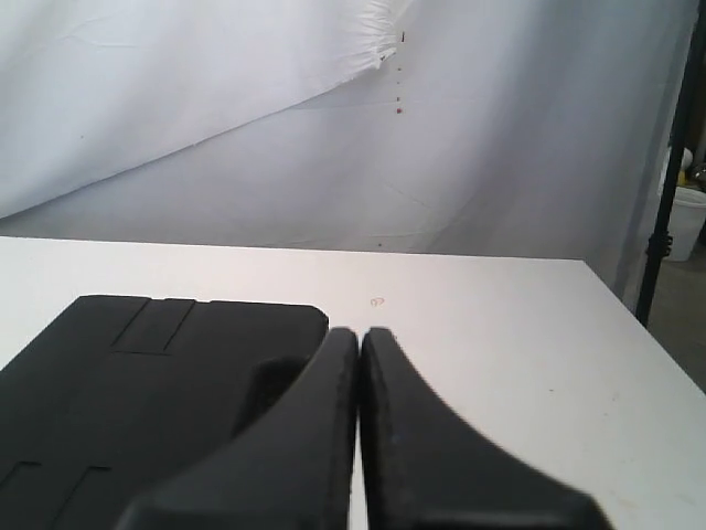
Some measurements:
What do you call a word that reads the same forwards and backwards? A palindrome
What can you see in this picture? A flat black case-like object lies on a white table, with dark gripper fingers in front and a pale sheet hanging behind.
Quick sanity check: the black carrying case at (132, 388) more than 27 cm out from the camera? Answer yes or no. Yes.
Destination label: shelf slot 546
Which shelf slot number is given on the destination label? The label gives shelf slot 546.
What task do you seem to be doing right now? Possibly reaching toward the black object
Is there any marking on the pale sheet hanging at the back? Yes, it has a few small dark spots, some of them in a roughly vertical line.
